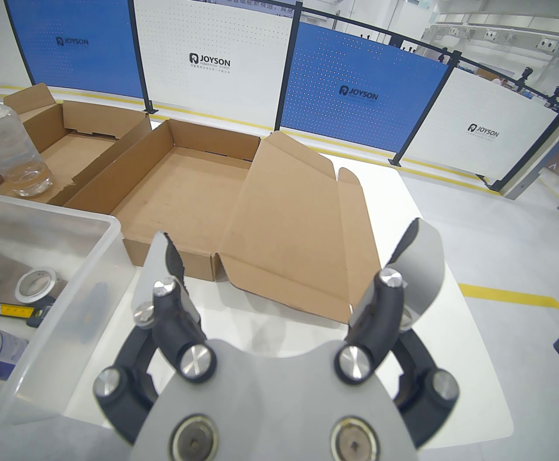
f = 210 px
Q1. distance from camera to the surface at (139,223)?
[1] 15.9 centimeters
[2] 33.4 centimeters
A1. 2

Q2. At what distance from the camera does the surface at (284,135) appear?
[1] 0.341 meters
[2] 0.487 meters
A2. 2

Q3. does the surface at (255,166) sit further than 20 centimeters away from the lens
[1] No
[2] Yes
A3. 2

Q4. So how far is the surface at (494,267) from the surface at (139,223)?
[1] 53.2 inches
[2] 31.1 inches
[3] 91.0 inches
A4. 3

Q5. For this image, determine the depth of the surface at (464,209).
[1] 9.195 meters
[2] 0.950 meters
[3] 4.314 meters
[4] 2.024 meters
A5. 4

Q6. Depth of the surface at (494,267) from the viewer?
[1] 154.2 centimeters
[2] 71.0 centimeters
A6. 1

